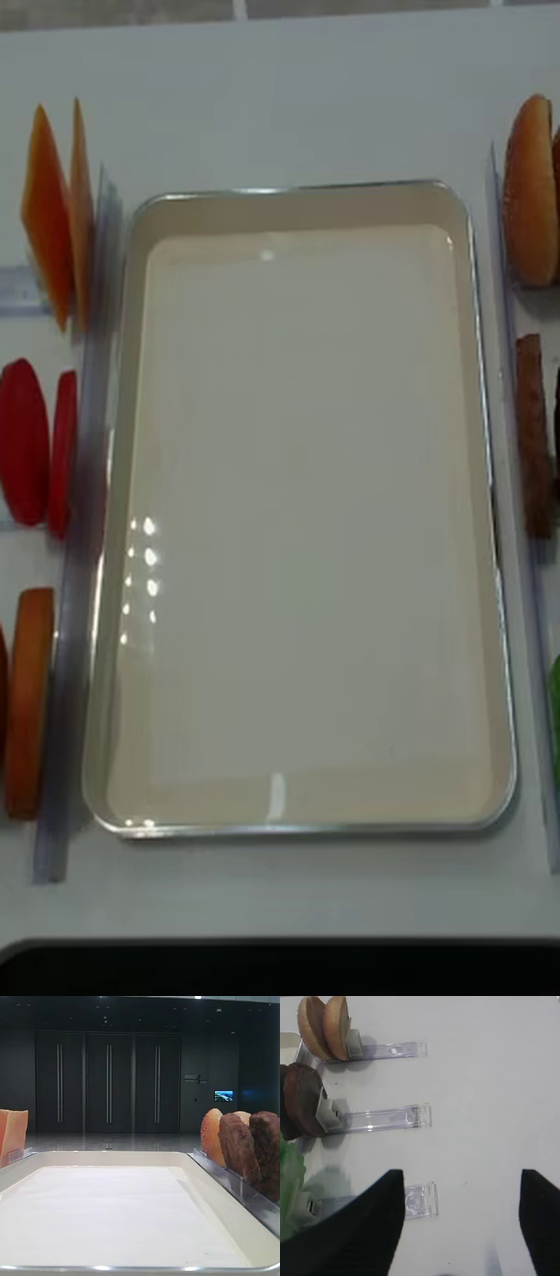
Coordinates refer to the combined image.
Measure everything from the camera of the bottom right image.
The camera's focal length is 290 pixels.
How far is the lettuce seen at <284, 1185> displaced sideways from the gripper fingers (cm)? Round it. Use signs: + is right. -14
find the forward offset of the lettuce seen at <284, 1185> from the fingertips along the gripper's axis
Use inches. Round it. 4
